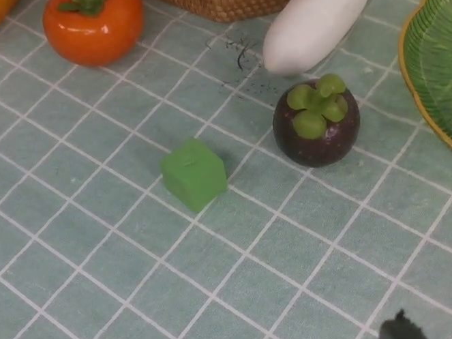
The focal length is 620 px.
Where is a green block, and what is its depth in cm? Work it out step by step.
Position in the image: (193, 166)
Opposite edges: (174, 150), (213, 198)
Apparent size = √((213 - 174)² + (198 - 150)²) = 62 px
Physical size ≈ 4.6 cm
Depth = focal length × physical size / apparent size = 620 × 4.6 / 62 = 46.0 cm
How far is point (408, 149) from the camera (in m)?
0.47
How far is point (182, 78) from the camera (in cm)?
53.7
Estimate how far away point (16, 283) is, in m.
0.46
